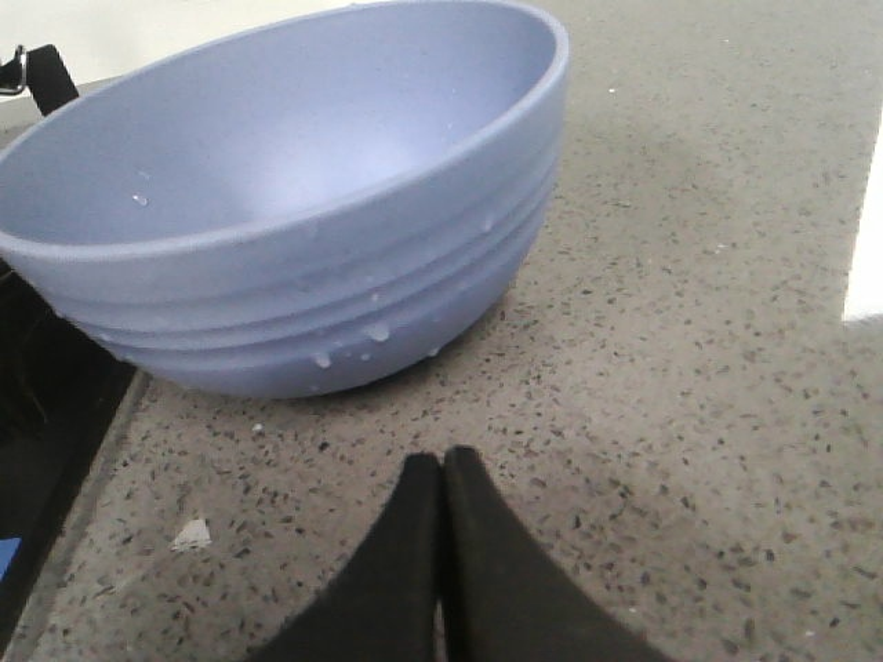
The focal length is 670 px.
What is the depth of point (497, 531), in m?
0.086
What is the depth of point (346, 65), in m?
0.242
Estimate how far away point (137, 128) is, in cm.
21.7
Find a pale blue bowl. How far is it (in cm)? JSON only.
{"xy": [290, 193], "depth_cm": 24.4}
